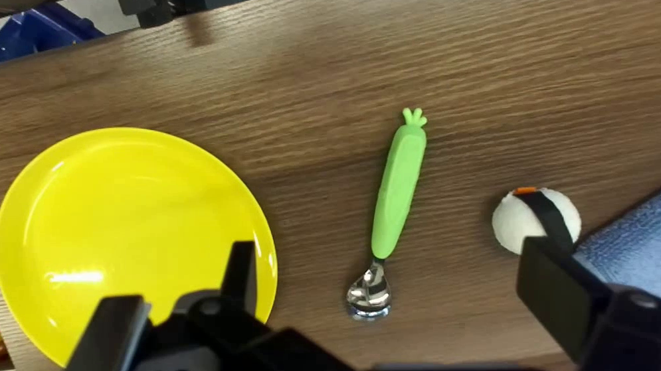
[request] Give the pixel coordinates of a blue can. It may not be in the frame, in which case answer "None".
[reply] None
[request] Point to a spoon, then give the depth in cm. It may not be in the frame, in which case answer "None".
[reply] [398, 190], 31 cm
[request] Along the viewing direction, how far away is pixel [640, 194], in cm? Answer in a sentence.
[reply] I'd say 32 cm.
